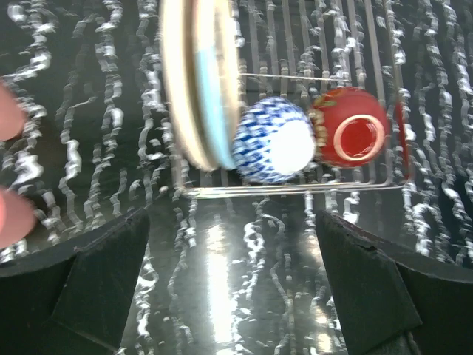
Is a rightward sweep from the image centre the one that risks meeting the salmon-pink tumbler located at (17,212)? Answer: No.
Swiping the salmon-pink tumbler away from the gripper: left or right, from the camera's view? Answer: Left.
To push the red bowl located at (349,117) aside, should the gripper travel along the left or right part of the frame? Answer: Right.
